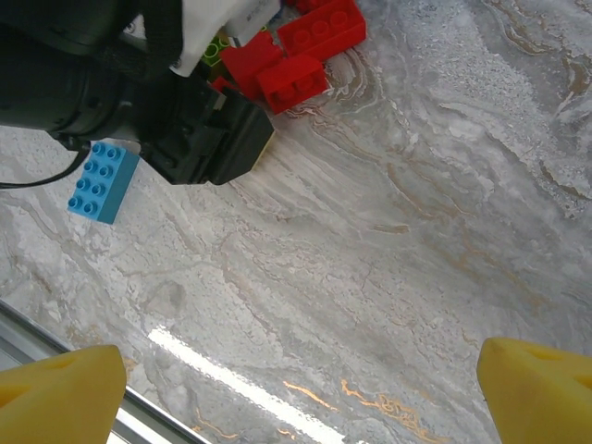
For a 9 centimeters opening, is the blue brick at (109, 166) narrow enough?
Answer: yes
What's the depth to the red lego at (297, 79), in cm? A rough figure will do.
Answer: Roughly 27 centimeters from the viewpoint.
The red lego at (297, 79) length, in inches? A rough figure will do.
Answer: Best guess, 2 inches.
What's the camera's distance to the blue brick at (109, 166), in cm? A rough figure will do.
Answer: That's 30 centimeters.
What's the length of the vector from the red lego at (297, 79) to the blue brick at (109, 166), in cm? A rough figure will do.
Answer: That's roughly 17 centimeters.
